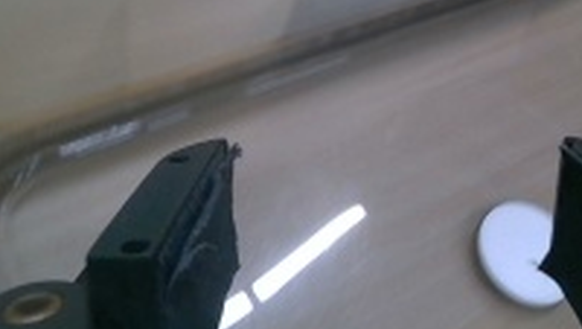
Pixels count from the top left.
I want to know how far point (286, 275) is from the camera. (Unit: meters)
I'd estimate 0.186 m.

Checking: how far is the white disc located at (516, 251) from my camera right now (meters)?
It's roughly 0.199 m from the lens.

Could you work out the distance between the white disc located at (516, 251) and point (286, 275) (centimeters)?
7.5 cm

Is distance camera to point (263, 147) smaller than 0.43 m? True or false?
true

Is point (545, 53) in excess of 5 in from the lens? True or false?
true

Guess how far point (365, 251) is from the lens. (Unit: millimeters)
The camera is 195 mm from point (365, 251).

